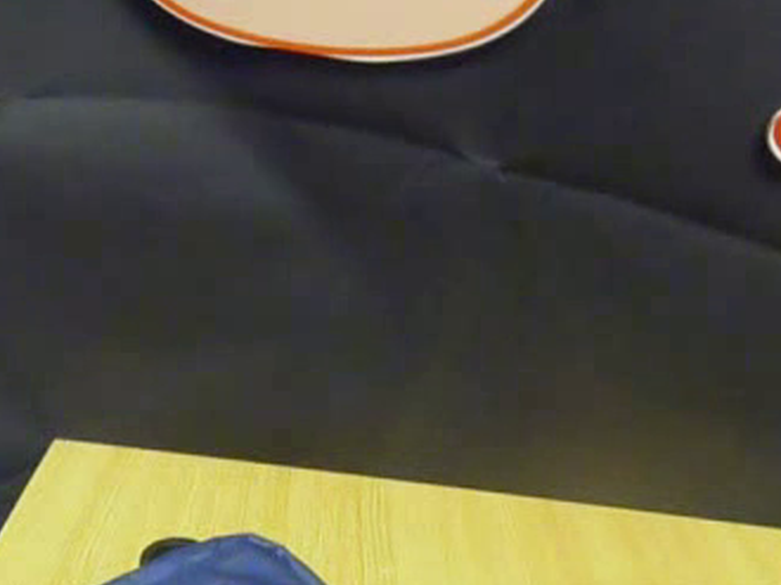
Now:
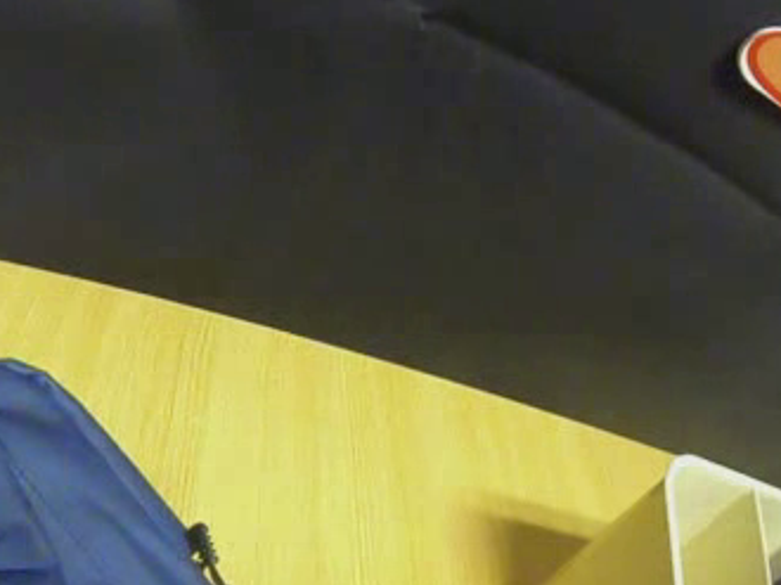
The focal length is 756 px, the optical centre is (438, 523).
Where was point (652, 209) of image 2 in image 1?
[743, 304]
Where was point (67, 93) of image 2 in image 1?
[212, 291]
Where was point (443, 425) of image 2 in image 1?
[614, 541]
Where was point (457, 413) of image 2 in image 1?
[624, 528]
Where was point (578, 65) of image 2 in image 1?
[638, 189]
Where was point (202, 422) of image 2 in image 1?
[390, 577]
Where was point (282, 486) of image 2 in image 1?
out of view
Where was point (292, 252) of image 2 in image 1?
[443, 406]
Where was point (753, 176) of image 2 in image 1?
out of view
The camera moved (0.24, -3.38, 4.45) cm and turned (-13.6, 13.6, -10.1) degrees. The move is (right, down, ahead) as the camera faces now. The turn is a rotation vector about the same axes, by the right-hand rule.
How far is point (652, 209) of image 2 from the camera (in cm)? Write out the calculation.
In image 1: (743, 304)
Lens distortion: too large to triangulate
Depth by eye ≈ 46.6 cm
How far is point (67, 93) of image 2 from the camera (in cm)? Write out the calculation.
In image 1: (212, 291)
Lens distortion: too large to triangulate
Depth by eye ≈ 35.1 cm
